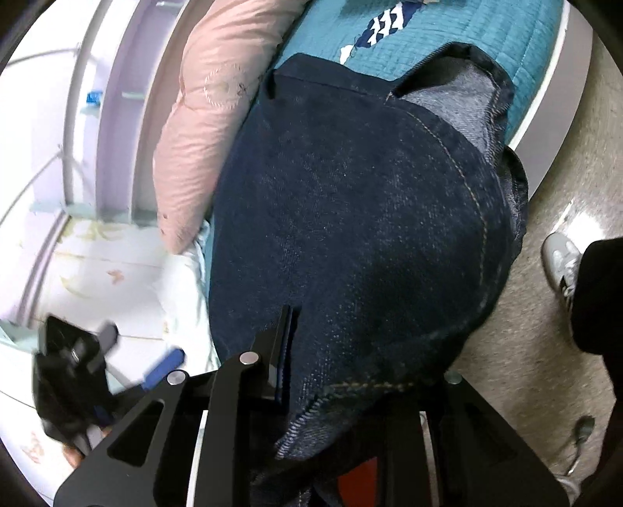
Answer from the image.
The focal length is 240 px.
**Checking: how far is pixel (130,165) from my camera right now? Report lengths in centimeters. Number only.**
88.9

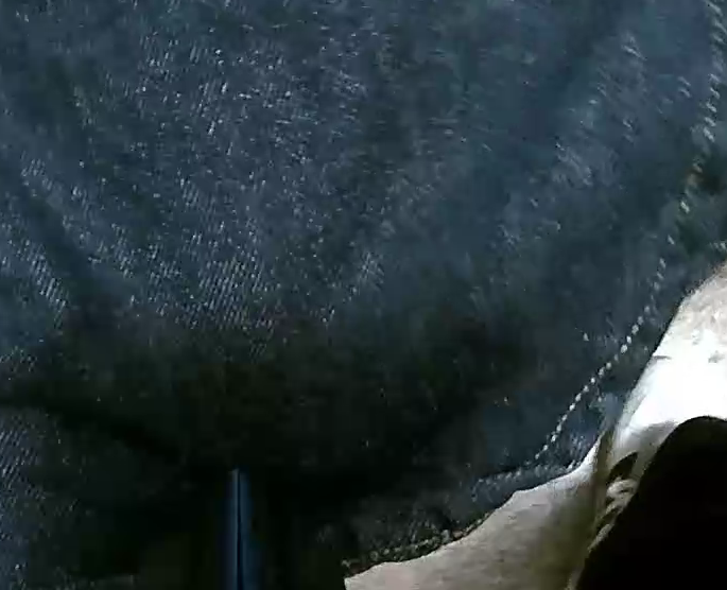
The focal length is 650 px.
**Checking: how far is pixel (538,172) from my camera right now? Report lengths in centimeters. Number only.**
11.9

